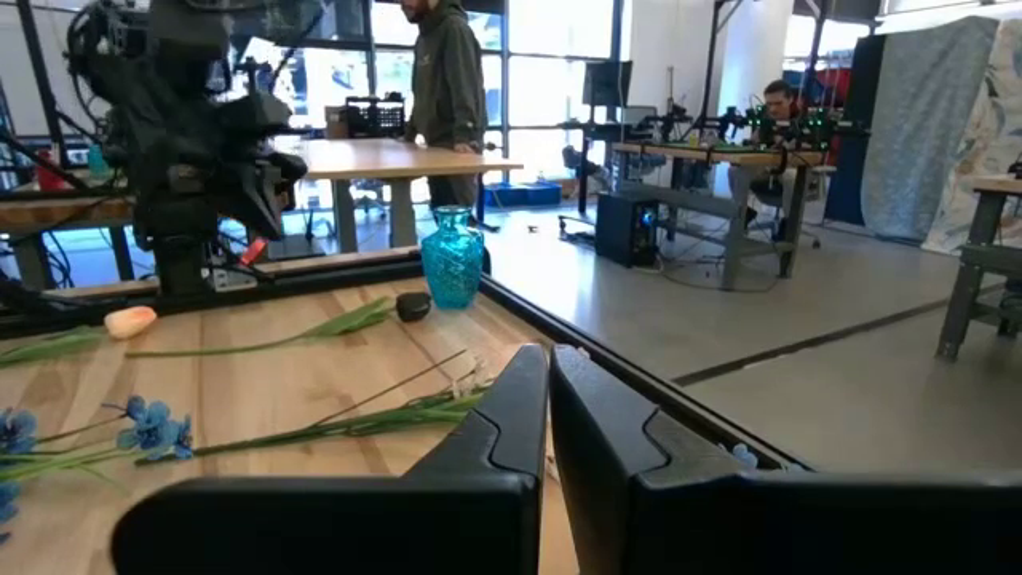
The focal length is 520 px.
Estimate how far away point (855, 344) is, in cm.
251.9
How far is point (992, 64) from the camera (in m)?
3.81
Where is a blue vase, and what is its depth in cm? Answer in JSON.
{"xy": [452, 248], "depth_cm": 63.9}
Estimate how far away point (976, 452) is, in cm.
170.8
